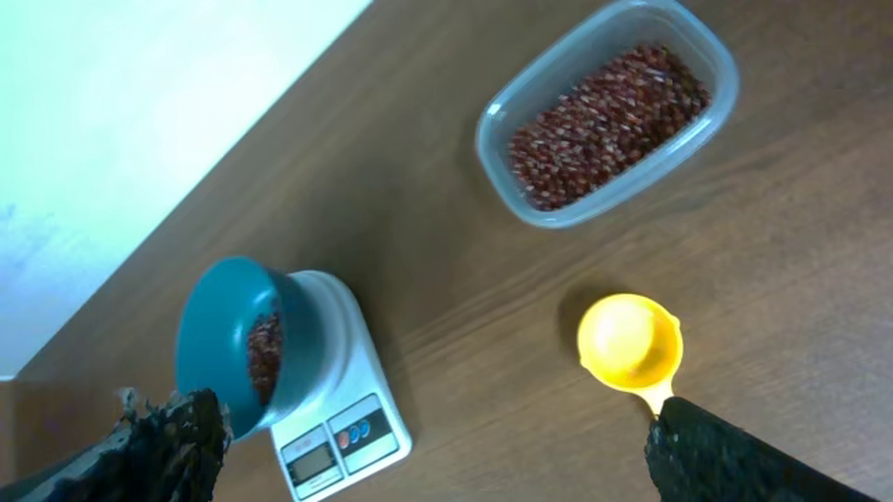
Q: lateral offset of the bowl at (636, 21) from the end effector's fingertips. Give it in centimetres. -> right: 13.1 cm
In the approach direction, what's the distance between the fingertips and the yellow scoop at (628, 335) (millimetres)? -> about 194 mm
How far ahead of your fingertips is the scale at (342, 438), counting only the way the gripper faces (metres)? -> about 0.244 m
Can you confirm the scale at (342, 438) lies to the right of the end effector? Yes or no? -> no
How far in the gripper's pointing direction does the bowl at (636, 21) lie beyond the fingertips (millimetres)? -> about 274 mm
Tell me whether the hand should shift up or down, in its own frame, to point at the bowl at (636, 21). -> up
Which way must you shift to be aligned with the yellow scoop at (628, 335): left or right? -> right
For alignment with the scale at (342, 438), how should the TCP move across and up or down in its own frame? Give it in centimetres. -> left: 9.7 cm, down: 27.0 cm
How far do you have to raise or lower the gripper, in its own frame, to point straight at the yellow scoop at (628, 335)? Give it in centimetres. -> down: 11.5 cm
